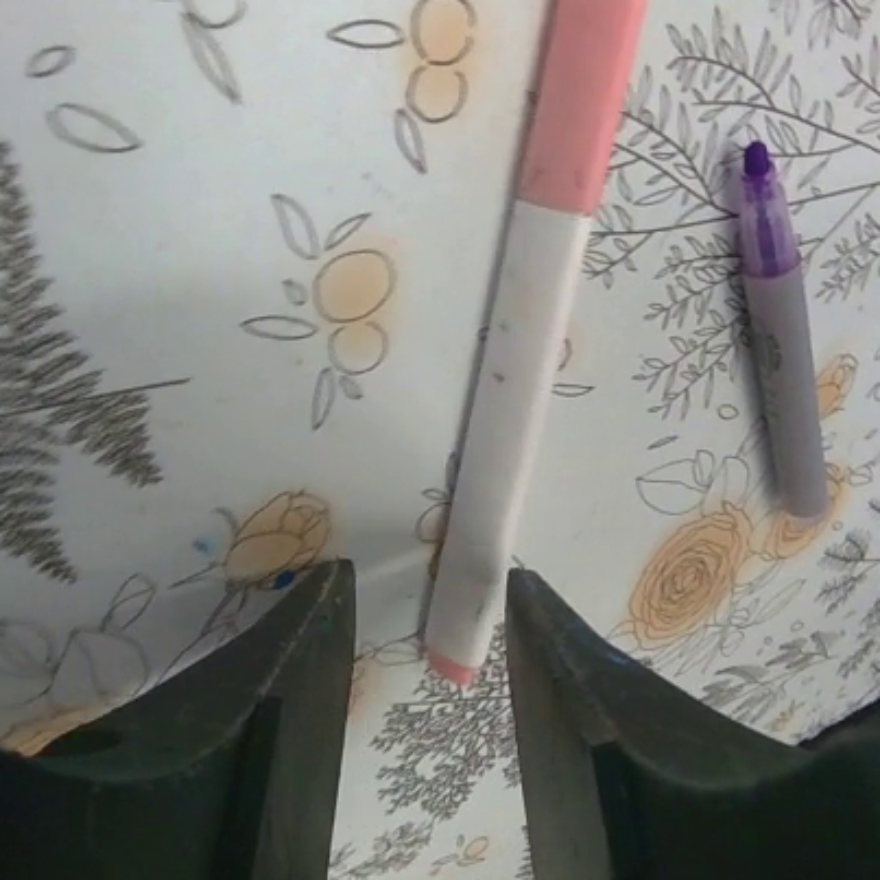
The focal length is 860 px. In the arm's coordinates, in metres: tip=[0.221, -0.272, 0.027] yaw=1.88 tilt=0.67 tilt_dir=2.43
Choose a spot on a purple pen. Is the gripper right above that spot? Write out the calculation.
Purple pen: at (774, 278)
Spot straight below the gripper: (393, 555)
Offset right in the image: about 0.077 m
Offset up in the image: about 0.043 m
Image right, in the arm's axes = (cos(yaw), sin(yaw)) = (cos(1.88), sin(1.88)) = (-0.304, 0.953)
Image up, in the arm's axes = (-sin(yaw), cos(yaw)) = (-0.953, -0.304)
Move = offset right * image right + offset up * image up = 0.077 * (-0.304, 0.953) + 0.043 * (-0.953, -0.304) = (-0.064, 0.060) m
New position = tip + move = (0.221, -0.272) + (-0.064, 0.060) = (0.157, -0.212) m
Distance to move = sqrt((-0.064)^2 + 0.060^2) = 0.088 m
Lined up (within 0.02 m)? 0.088 >= 0.02, so no
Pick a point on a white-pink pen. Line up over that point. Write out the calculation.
White-pink pen: at (595, 18)
Spot straight below the gripper: (393, 555)
Offset right in the image: about 0.029 m
Offset up in the image: about 0.087 m
Image right, in the arm's axes = (cos(yaw), sin(yaw)) = (cos(1.88), sin(1.88)) = (-0.304, 0.953)
Image up, in the arm's axes = (-sin(yaw), cos(yaw)) = (-0.953, -0.304)
Move = offset right * image right + offset up * image up = 0.029 * (-0.304, 0.953) + 0.087 * (-0.953, -0.304) = (-0.092, 0.001) m
New position = tip + move = (0.221, -0.272) + (-0.092, 0.001) = (0.129, -0.271) m
Distance to move = sqrt((-0.092)^2 + 0.001^2) = 0.092 m
Already lined up (within 0.02 m)? 0.092 >= 0.02, so no
